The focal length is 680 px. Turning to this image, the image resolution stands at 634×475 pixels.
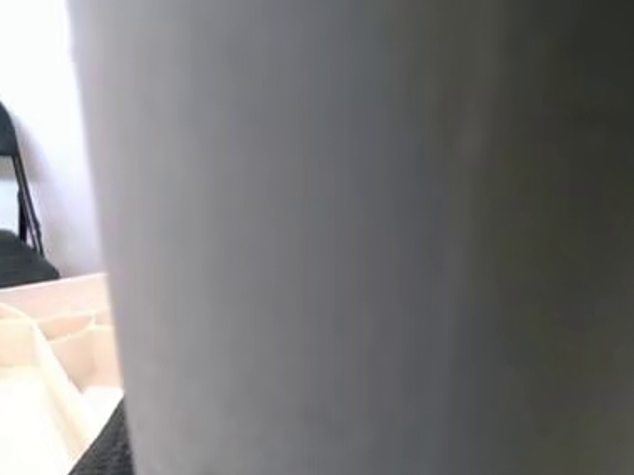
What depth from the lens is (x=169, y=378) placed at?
0.059m

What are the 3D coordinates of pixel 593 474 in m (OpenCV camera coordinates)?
(0.023, 0.020, 0.056)

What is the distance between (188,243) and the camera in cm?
5.4

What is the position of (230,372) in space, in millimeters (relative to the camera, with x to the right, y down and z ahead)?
(-7, 11, 56)

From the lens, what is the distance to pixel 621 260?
50 mm

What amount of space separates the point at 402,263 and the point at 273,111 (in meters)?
0.014

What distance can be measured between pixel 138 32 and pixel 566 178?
3.3 cm

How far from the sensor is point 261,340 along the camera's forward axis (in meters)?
0.054

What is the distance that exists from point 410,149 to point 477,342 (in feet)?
0.051

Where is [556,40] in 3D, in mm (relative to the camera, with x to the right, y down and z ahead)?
(15, -13, 45)

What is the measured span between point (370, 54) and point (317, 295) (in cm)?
1.8

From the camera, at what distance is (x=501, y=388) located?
0.052 m

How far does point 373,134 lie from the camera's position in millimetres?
47

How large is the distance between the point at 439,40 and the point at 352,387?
0.027 metres

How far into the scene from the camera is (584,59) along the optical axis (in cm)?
4.5

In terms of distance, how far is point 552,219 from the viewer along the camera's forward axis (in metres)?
0.048

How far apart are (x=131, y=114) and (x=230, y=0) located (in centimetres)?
1.3

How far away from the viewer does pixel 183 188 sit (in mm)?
53
